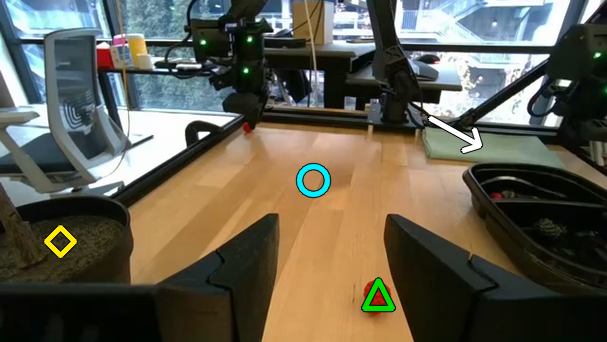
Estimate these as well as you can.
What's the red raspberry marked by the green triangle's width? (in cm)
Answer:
2.3
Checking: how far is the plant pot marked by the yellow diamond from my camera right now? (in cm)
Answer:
23.4
